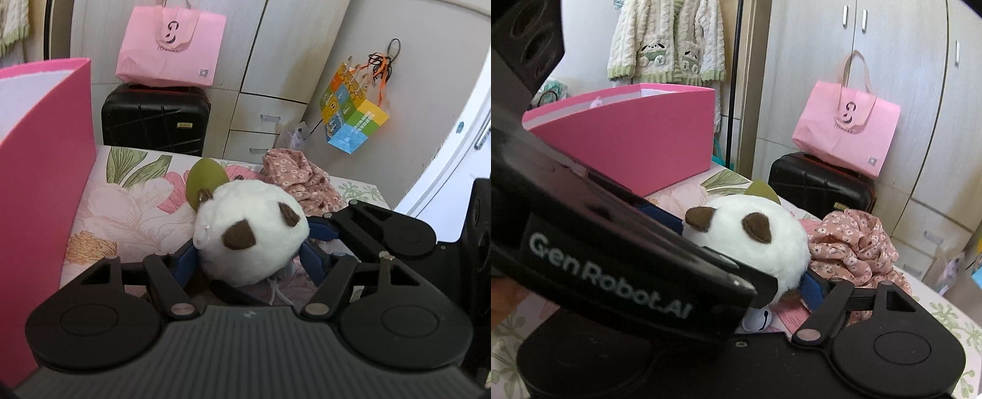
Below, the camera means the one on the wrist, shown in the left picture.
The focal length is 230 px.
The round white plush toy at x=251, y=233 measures 2.8 inches across.
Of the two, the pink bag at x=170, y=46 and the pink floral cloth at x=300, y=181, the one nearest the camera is the pink floral cloth.
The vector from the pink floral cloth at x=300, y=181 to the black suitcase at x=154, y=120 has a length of 22.8 inches.
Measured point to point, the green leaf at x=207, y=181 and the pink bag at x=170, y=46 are 24.3 inches apart.
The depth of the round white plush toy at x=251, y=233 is 4.9 inches.
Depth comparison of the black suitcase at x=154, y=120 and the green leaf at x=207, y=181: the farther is the black suitcase.
